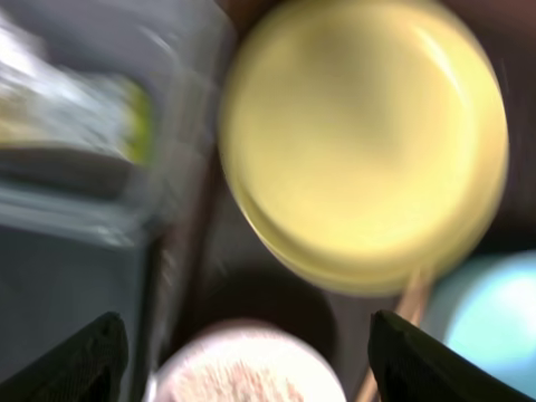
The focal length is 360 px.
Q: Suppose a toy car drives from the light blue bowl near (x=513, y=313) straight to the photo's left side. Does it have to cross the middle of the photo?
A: yes
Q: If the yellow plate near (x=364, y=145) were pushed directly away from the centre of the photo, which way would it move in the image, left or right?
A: right
